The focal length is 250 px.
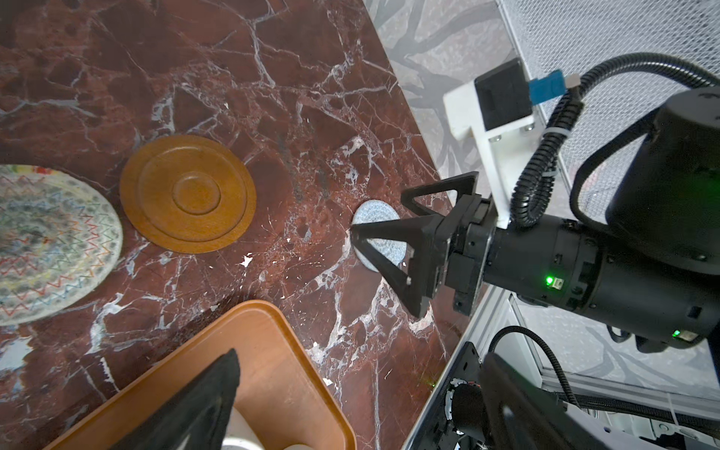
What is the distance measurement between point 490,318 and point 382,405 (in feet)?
1.069

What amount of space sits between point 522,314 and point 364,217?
51.5 centimetres

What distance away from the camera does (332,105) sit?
0.382 metres

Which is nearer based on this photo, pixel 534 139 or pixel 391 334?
pixel 534 139

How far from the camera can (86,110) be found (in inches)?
8.41

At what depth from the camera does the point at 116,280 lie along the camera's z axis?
206 mm

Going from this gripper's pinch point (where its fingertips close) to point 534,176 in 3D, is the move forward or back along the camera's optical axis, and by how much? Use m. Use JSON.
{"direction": "forward", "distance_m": 0.051}

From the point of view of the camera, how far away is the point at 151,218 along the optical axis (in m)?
0.220

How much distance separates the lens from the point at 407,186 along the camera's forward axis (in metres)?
0.456

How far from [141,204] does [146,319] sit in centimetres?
9.2

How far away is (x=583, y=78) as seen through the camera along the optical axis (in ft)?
0.465

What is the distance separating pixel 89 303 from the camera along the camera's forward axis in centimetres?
19.4

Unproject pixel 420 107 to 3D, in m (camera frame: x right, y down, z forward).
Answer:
(0.140, -0.245, 0.571)

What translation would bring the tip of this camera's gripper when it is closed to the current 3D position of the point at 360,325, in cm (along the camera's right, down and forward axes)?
(0.3, 7.7, 24.5)

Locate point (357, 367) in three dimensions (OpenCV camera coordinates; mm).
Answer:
(-2, 173, 325)

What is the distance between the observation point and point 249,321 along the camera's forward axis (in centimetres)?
25.5

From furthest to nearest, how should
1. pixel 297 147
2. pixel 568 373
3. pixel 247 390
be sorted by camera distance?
1. pixel 568 373
2. pixel 297 147
3. pixel 247 390

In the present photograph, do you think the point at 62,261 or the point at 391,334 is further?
the point at 391,334

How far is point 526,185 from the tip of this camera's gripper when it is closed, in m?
0.132

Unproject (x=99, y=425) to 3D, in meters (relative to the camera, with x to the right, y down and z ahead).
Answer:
(-0.189, 0.137, 0.183)

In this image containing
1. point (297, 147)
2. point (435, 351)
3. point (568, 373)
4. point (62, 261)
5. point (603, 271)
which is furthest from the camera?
point (568, 373)

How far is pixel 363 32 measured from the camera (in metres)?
0.461

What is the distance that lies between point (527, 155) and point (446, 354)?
37.6 cm

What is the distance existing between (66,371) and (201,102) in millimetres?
242

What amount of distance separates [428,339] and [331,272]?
208mm

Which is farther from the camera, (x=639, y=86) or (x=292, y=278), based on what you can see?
(x=639, y=86)

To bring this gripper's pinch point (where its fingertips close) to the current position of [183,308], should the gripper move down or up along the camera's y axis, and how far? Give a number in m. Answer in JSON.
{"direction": "down", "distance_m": 0.020}
